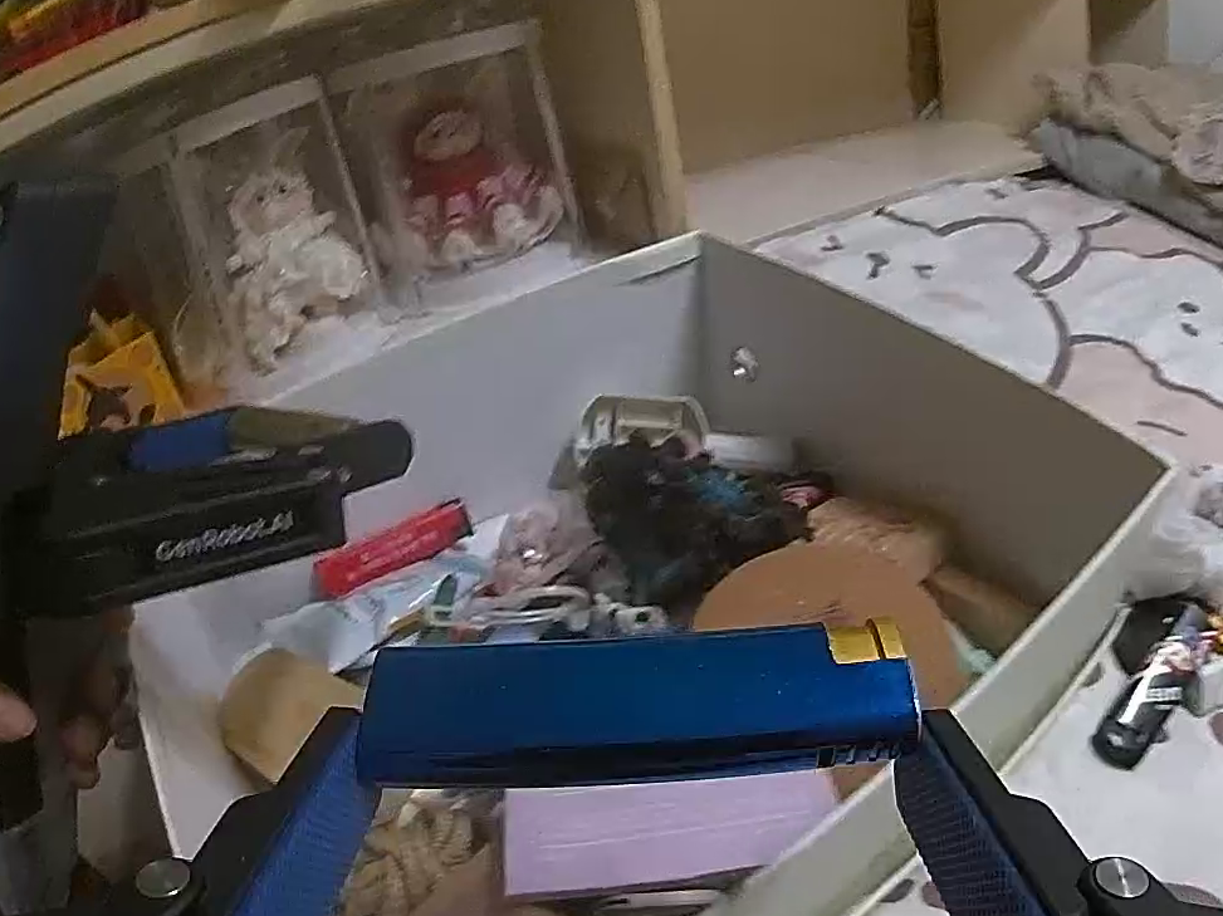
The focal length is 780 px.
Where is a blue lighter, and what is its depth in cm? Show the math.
Pixel: (642, 703)
Endpoints: (632, 638), (639, 784)
Size in pixels = √((639 - 632)² + (784 - 638)²) = 146 px
Actual size ≈ 2.1 cm
Distance from the camera = focal length · actual size / size in pixels = 780 · 2.1 / 146 = 11.2 cm
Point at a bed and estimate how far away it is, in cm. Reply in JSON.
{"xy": [1202, 354], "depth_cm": 48.4}
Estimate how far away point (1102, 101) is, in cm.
71.2
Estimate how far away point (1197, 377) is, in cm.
46.5
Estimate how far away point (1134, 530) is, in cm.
20.2
